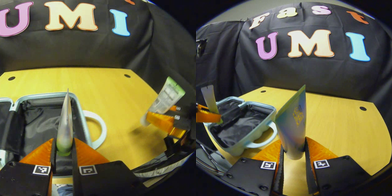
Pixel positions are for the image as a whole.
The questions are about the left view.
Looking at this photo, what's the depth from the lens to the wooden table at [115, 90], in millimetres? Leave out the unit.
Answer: 528
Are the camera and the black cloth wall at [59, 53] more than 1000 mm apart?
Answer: Nope
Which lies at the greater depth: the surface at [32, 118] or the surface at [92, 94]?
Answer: surface at [92, 94]
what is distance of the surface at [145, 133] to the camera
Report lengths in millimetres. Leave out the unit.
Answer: 342
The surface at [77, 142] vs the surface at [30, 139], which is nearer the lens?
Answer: surface at [77, 142]
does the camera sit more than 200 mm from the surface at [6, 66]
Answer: Yep
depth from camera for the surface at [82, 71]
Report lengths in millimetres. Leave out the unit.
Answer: 651
